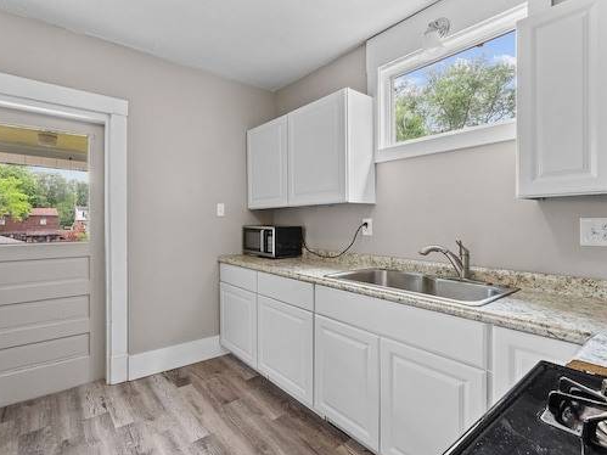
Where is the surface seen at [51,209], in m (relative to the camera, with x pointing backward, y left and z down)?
(-2.18, 1.75, -0.12)

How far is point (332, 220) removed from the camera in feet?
8.82

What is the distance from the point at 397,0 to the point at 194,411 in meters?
2.75

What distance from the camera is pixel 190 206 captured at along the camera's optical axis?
2725mm

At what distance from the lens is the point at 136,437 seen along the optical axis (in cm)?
180

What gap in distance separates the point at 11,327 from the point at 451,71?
3219 mm

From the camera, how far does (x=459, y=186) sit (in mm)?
1957

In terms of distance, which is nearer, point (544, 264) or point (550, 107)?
point (550, 107)

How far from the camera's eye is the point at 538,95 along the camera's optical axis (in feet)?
4.59

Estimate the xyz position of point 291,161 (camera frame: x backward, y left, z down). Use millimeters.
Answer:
(-2586, 106, -519)

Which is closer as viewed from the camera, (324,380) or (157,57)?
(324,380)

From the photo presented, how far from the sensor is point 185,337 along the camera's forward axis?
8.87ft

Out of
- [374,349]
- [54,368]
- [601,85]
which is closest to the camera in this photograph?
[601,85]

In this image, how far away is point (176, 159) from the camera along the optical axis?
8.67ft

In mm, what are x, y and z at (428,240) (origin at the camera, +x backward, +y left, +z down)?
(-2087, -748, 75)

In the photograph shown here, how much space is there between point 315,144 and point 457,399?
170 cm

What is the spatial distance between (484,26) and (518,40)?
0.56 m

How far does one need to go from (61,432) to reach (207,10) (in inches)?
102

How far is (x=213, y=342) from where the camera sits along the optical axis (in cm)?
285

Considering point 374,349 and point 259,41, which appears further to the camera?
point 259,41

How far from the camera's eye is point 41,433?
1.78 meters

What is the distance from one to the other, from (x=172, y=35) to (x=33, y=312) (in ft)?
6.89

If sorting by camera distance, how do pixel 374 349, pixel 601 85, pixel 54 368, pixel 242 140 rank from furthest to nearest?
pixel 242 140 → pixel 54 368 → pixel 374 349 → pixel 601 85
